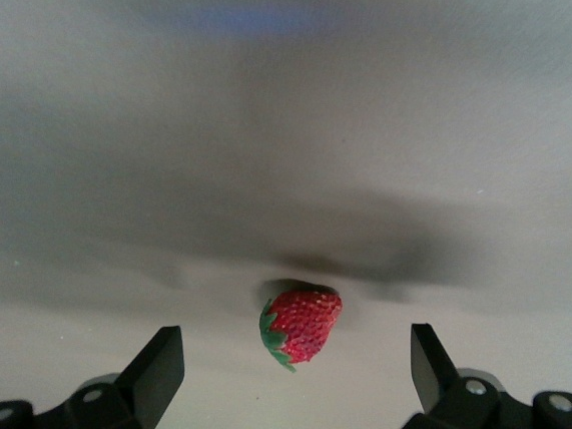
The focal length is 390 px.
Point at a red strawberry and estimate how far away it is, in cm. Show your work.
Position in the image: (297, 323)
Opposite edges: (277, 359), (312, 290)
Apparent size = sqrt((312 - 277)^2 + (359 - 290)^2) = 77 px
Physical size ≈ 3.2 cm
Distance = focal length * physical size / apparent size = 390 * 3.2 / 77 = 16.2 cm
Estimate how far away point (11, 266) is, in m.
0.193
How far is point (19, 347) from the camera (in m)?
0.234
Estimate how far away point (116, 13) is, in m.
0.121
